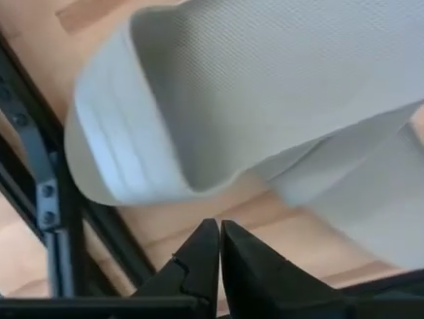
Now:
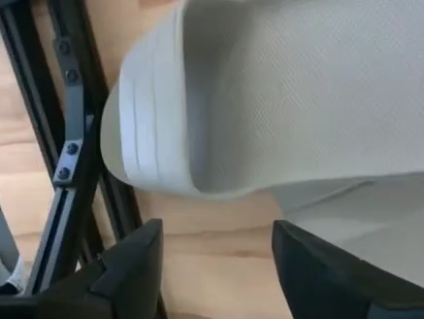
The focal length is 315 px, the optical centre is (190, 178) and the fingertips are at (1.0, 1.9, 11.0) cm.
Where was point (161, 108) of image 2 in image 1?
[136, 126]
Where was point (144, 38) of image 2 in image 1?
[92, 64]
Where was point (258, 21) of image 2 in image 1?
[194, 24]
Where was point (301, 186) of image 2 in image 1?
[279, 156]
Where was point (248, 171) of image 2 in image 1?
[231, 158]
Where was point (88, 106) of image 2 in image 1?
[48, 144]
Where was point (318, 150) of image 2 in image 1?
[284, 122]
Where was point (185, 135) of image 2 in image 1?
[171, 146]
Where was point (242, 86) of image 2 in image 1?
[199, 84]
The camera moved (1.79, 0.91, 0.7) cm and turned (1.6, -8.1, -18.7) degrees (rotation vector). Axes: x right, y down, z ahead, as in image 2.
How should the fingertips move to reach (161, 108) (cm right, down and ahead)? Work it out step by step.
Match in image 1: (136, 126)
Lens distortion: small
Without the rotation = (136, 126) rotated by (-1.6, 8.1, 18.7) degrees = (198, 128)
Parallax in x = 198 - 161 = 37 px
Pixels from centre = 198 - 190 = 8 px
Depth = (focal length * move right - pixels from centre * move ahead) / parallax = (315 * 1.79 - 8 * 0.7) / 37 = (563.85 - 5.6) / 37 = 558.25 / 37 = 15.1 cm
Right of the camera = (x - centre x) * depth / focal length = (161 - 190) * 15.1 / 315 = -1.4 cm
Down from the camera = (y - centre y) * depth / focal length = (108 - 178) * 15.1 / 315 = -3.4 cm
From the fingertips = (right, down, depth) - fingertips = (-1.4, -3.4, 15.1) - (1.0, 1.9, 11.0) = (-2.4, -5.3, 4.1) cm
Is that point where the fingertips would close? no
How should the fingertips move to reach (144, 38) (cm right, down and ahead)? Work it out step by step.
Match in image 1: (92, 64)
Lens distortion: small
Without the rotation = (92, 64) rotated by (-1.6, 8.1, 18.7) degrees = (177, 59)
Parallax in x = 177 - 144 = 33 px
Pixels from centre = 177 - 190 = -13 px
Depth = (focal length * move right - pixels from centre * move ahead) / parallax = (315 * 1.79 - (-13) * 0.7) / 33 = (563.85 - (-9.1)) / 33 = 572.95 / 33 = 17.4 cm
Right of the camera = (x - centre x) * depth / focal length = (144 - 190) * 17.4 / 315 = -2.5 cm
Down from the camera = (y - centre y) * depth / focal length = (38 - 178) * 17.4 / 315 = -7.7 cm
From the fingertips = (right, down, depth) - fingertips = (-2.5, -7.7, 17.4) - (1.0, 1.9, 11.0) = (-3.5, -9.6, 6.4) cm
Is that point where the fingertips would close? no
